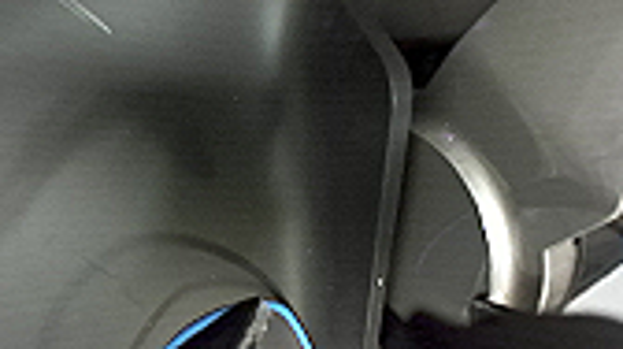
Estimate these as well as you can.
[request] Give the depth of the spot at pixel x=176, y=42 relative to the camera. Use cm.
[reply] 12.2 centimetres
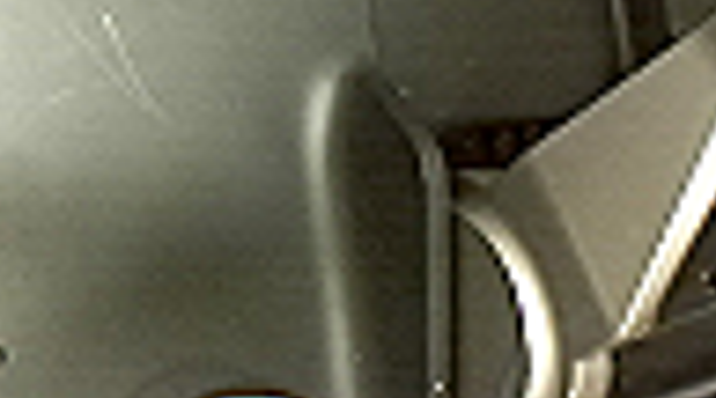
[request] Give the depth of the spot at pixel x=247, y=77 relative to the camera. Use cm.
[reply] 28.1 centimetres
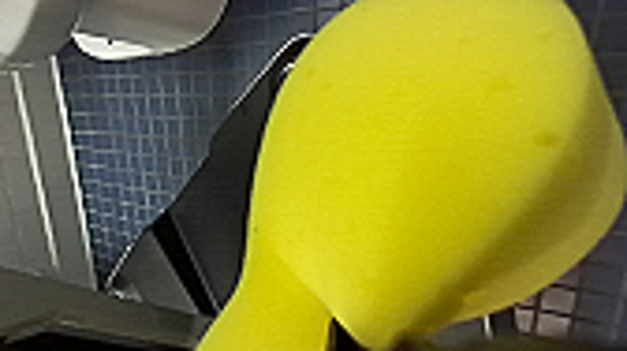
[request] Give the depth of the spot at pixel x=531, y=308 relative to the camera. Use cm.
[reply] 58.1 centimetres
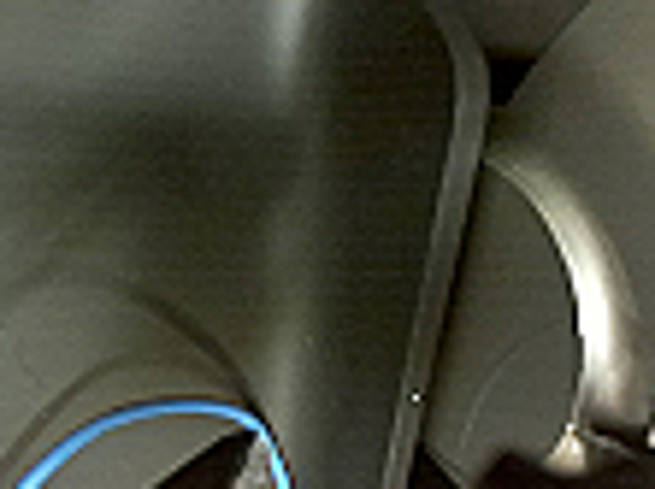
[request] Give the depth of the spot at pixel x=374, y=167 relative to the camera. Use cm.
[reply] 15.2 centimetres
